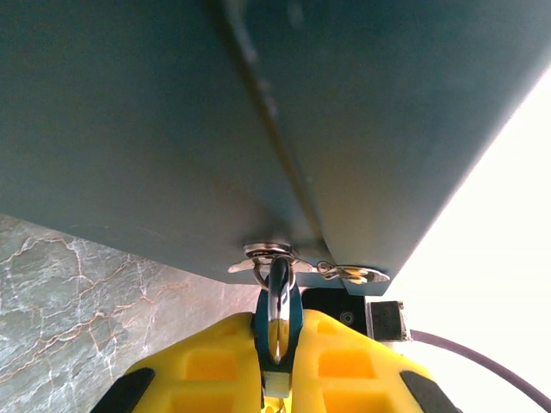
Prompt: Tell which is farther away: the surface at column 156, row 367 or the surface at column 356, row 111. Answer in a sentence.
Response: I'd go with the surface at column 156, row 367.

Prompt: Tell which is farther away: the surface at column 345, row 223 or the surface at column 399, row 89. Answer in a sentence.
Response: I'd go with the surface at column 345, row 223.

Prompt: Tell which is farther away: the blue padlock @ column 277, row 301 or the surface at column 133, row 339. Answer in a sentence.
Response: I'd go with the surface at column 133, row 339.

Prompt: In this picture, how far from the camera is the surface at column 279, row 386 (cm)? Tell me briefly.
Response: Roughly 7.2 centimeters from the viewpoint.

